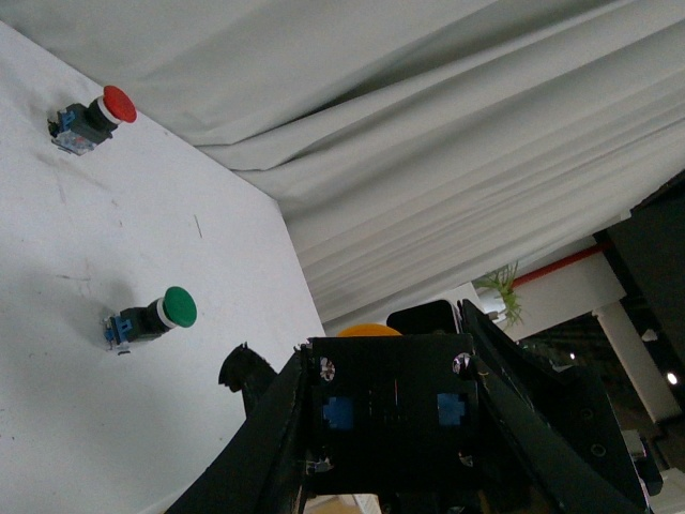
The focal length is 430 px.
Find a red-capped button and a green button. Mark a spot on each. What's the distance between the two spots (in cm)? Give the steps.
Red-capped button: at (118, 102), depth ≈ 40.9 cm
Green button: at (179, 304), depth ≈ 37.2 cm
Difference across the image ≈ 20.6 cm
Depth difference = 40.9 - 37.2 = 3.7 cm
Straight-line distance = √(difference across the image² + depth difference²) = √(20.6² + 3.7²) = 20.9 cm
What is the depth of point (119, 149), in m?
0.51
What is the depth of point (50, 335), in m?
0.33
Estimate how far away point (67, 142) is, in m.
0.42
